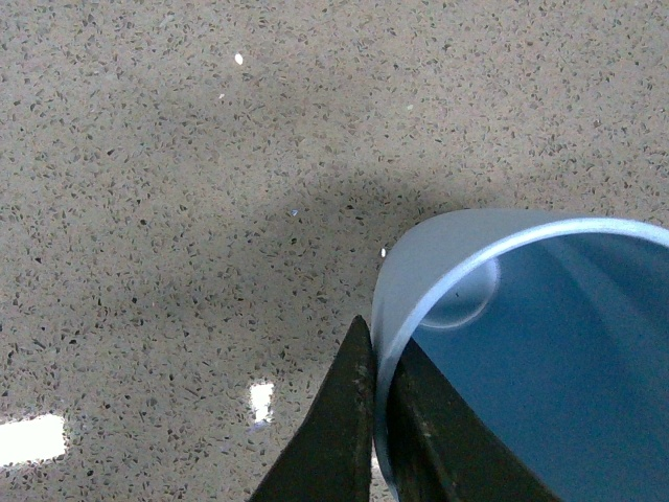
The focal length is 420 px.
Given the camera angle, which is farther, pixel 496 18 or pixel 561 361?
pixel 496 18

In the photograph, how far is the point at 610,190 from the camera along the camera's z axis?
0.197 meters

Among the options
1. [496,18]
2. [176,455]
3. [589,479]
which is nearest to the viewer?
[589,479]

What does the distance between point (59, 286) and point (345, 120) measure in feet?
0.475

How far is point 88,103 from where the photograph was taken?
18.4 cm

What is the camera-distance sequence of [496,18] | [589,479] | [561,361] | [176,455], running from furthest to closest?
1. [496,18]
2. [176,455]
3. [561,361]
4. [589,479]

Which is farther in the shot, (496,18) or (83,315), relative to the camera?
(496,18)

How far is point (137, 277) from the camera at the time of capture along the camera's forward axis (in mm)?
180

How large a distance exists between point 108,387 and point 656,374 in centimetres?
19.3

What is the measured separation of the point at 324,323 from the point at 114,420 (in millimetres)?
98

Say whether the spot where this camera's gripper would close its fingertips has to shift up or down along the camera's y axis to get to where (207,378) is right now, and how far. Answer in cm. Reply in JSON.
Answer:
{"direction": "down", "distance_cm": 3.1}

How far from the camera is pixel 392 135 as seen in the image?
192 mm

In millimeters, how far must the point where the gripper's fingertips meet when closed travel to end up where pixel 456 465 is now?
44

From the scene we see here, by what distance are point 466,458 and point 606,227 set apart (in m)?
0.046

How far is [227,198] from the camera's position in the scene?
0.607 ft

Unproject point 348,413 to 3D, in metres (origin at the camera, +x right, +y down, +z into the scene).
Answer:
(0.002, 0.026, 0.068)

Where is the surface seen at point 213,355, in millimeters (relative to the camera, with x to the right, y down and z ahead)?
(-52, 42, 180)

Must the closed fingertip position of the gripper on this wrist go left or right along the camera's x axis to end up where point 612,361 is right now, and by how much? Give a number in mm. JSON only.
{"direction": "right", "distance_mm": 69}

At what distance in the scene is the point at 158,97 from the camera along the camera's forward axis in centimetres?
18.7

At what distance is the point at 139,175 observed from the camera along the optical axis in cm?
18.3

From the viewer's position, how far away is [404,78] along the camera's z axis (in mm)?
194

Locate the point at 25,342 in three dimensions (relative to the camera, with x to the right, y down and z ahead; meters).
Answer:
(-0.131, 0.036, 0.175)

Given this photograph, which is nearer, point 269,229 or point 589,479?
point 589,479

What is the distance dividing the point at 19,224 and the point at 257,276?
0.345ft

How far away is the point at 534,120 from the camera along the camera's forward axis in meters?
0.197

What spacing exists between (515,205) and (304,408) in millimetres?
133

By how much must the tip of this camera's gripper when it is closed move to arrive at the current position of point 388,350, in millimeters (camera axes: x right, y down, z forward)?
(1, -4, -24)
